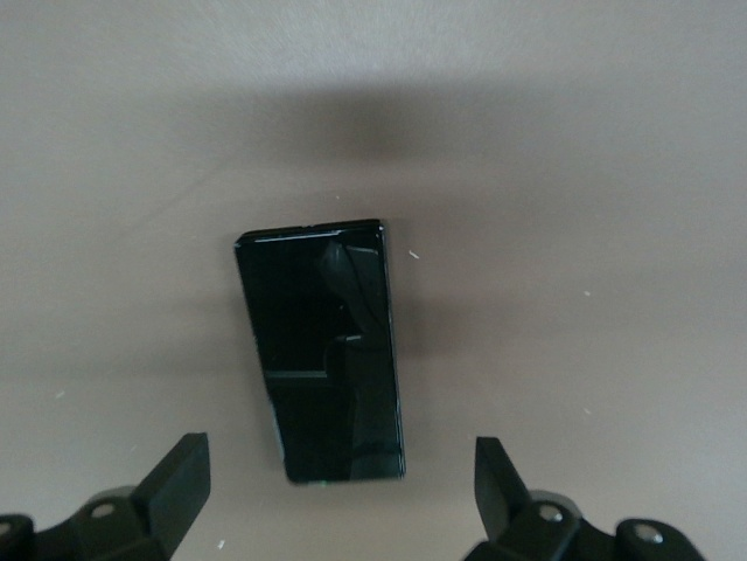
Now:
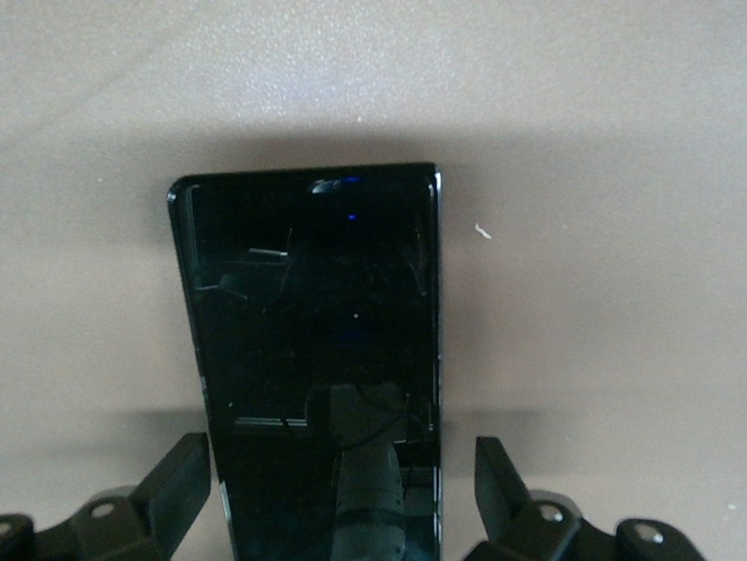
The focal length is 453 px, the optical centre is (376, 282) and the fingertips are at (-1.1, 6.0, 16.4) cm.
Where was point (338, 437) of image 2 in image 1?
[352, 383]
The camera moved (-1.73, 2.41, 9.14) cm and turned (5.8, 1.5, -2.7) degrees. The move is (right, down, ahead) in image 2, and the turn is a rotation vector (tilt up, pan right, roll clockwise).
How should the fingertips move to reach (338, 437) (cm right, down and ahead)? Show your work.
In image 1: (352, 383)
Lens distortion: small
With the camera's turn undone = (352, 383) rotated by (-5.8, -1.5, 2.7) degrees = (333, 431)
Disparity in y = 431 - 437 = -6 px, too small to triangulate
Depth by eye: about 13.4 cm
Right of the camera = (x - centre x) * depth / focal length = (338 - 376) * 13.4 / 453 = -1.1 cm
Down from the camera = (y - centre y) * depth / focal length = (437 - 282) * 13.4 / 453 = 4.6 cm
From the fingertips = (right, down, depth) - fingertips = (-1.1, 4.6, 13.4) - (-1.1, 6.0, 16.4) = (0.0, -1.4, -3.0) cm
Between the fingers? maybe
